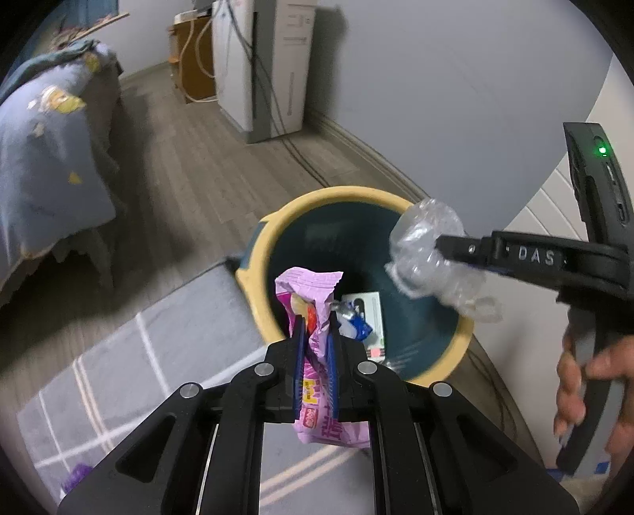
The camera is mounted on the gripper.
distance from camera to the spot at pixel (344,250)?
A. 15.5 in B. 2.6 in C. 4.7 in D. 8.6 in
A. 15.5 in

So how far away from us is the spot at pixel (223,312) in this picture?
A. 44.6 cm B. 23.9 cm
B. 23.9 cm

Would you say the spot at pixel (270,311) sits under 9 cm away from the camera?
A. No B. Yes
A. No

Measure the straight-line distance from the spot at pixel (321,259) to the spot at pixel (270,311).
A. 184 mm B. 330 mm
A. 184 mm

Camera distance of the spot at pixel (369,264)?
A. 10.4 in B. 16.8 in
B. 16.8 in

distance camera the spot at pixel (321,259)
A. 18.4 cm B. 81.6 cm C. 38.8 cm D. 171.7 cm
C. 38.8 cm

